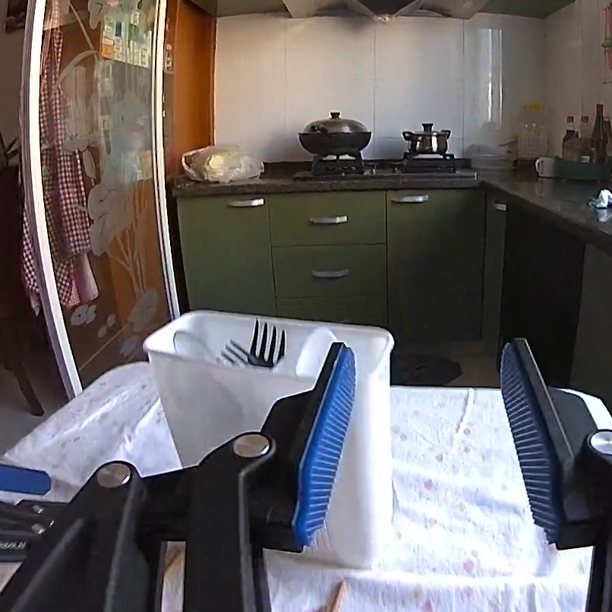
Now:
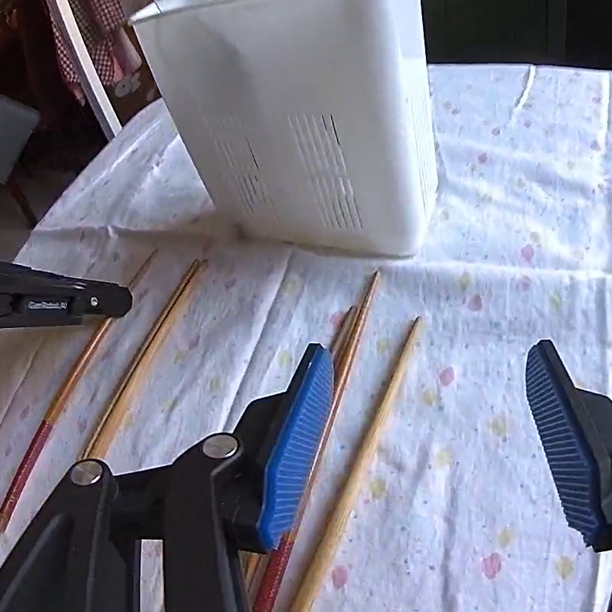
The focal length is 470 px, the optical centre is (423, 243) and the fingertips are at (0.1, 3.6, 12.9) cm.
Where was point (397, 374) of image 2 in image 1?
out of view
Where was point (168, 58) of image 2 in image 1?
[180, 396]
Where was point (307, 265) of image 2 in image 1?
[281, 568]
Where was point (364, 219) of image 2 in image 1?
[333, 542]
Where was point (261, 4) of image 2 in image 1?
[268, 377]
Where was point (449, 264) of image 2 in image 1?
[403, 577]
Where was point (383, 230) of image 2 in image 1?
[349, 549]
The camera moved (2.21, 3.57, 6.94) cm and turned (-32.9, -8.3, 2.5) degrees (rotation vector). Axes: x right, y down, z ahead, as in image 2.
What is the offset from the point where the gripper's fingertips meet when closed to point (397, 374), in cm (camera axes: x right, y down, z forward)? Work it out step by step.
Match in image 1: out of view, so can't triangulate
Depth by eye: about 21.3 cm
Right of the camera: about -1.2 cm
Down from the camera: about 6.1 cm
Offset = (right, down, depth) - fingertips = (-1.2, 6.1, 21.3) - (0.1, 3.6, 12.9) = (-1.3, 2.5, 8.4) cm
If I closed now, would that point be between the fingertips? no
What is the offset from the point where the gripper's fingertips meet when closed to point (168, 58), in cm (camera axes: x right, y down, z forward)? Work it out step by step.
Match in image 1: (180, 396)
Lens distortion: too large to triangulate
Depth by eye: about 19.5 cm
Right of the camera: about -12.7 cm
Down from the camera: about -9.2 cm
Offset = (right, down, depth) - fingertips = (-12.7, -9.2, 19.5) - (0.1, 3.6, 12.9) = (-12.8, -12.8, 6.6) cm
If I closed now, would that point be between the fingertips? no
